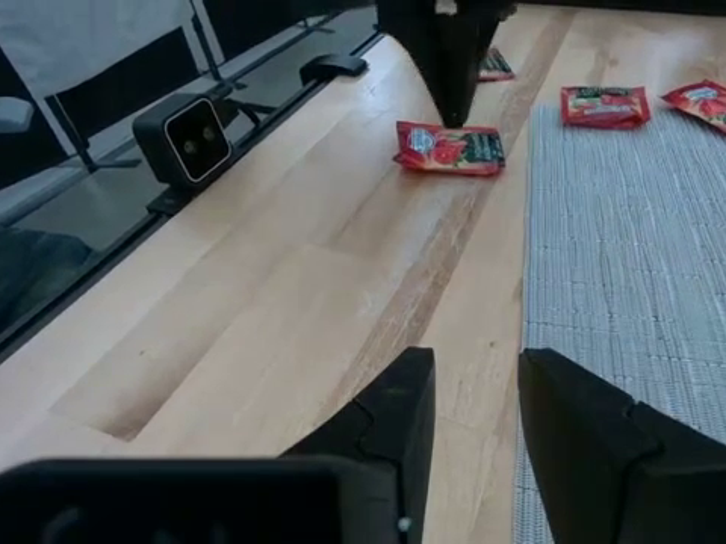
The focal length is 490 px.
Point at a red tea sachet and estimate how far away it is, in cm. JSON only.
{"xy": [462, 151], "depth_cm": 34.2}
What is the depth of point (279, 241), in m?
0.291
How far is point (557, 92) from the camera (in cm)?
41.0
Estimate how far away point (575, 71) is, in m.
0.436
